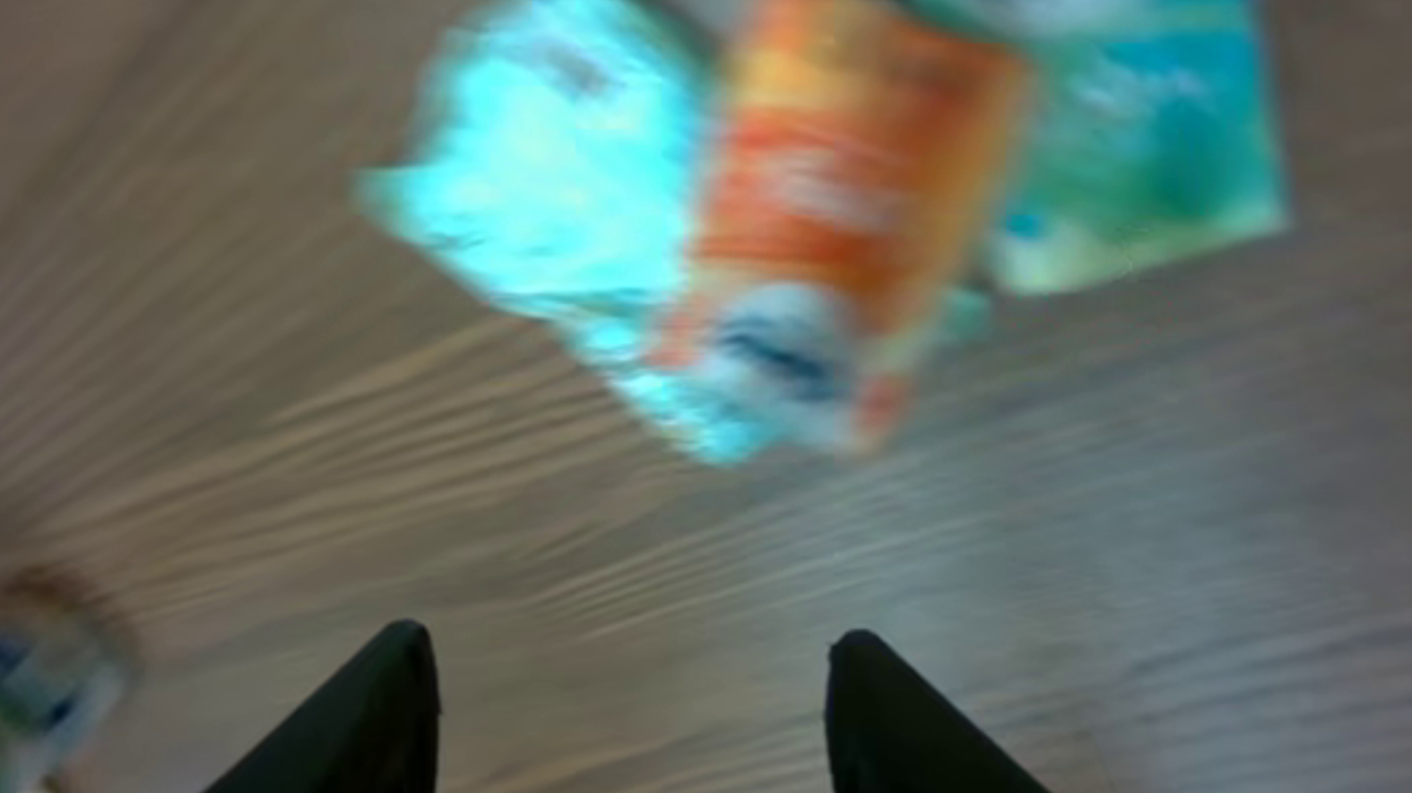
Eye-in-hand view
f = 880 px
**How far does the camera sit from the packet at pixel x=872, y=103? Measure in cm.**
Approximately 15.2 centimeters

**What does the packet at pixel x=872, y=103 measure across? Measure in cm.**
Approximately 5.0 centimeters

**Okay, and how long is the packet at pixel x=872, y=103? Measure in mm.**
Approximately 76 millimeters

